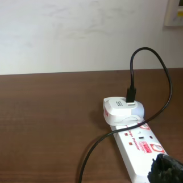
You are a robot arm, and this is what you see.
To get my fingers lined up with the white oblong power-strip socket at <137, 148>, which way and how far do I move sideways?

Right by 110 millimeters

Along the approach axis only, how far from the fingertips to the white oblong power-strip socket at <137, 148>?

158 millimeters

